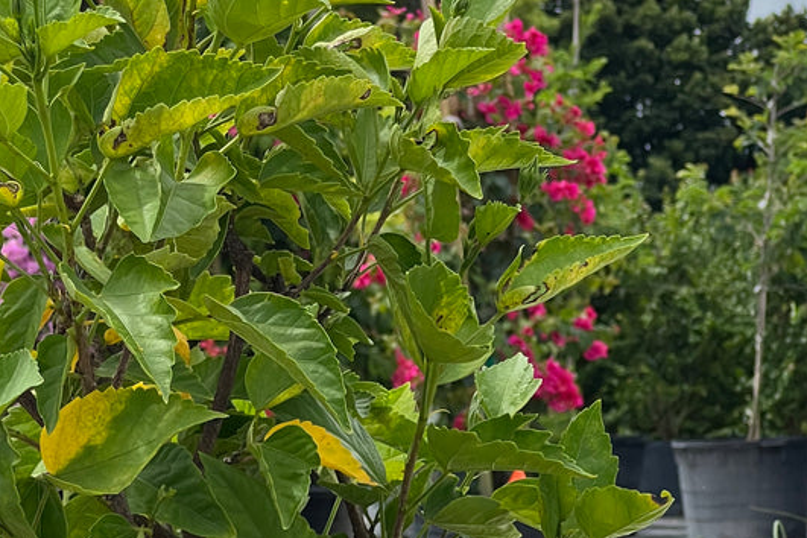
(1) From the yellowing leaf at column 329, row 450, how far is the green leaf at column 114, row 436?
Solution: 17.5 centimeters.
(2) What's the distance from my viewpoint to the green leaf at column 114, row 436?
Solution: 104.7 centimeters.
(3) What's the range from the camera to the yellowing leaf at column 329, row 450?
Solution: 118.9 centimeters.
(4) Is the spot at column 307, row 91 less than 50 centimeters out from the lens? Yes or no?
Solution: No.
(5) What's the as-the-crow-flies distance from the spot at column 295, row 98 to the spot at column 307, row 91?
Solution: 0.7 centimeters.
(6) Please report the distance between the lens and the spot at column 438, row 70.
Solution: 112.4 centimeters.
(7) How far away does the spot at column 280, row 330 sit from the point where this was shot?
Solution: 102.0 centimeters.
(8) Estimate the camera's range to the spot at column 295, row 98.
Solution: 108.0 centimeters.
